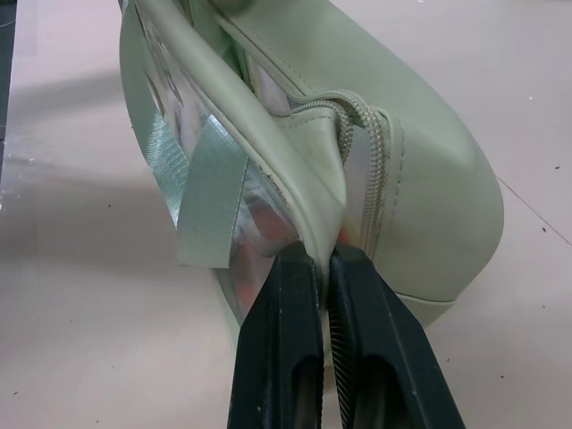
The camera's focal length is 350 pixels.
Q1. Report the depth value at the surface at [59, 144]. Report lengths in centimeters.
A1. 32.2 cm

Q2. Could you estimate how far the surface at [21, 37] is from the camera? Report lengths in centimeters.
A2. 45.2 cm

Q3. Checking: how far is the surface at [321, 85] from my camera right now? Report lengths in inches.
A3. 4.5 in

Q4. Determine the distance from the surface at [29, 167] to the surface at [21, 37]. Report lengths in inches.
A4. 10.5 in

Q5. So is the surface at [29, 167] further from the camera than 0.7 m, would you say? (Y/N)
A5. N

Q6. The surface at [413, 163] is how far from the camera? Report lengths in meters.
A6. 0.095 m

